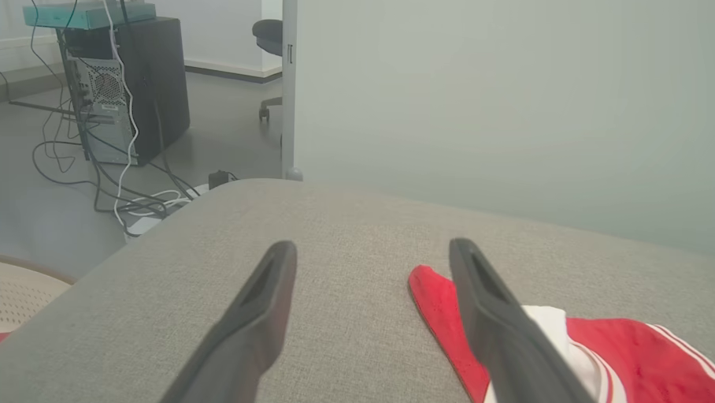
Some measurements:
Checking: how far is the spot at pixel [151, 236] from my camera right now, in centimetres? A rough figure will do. 42 centimetres
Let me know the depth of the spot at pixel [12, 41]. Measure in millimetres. 2193 millimetres
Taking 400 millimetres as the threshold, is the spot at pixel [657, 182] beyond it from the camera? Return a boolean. true
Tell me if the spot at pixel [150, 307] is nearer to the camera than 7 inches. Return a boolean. false
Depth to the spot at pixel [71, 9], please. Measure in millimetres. 1069 millimetres
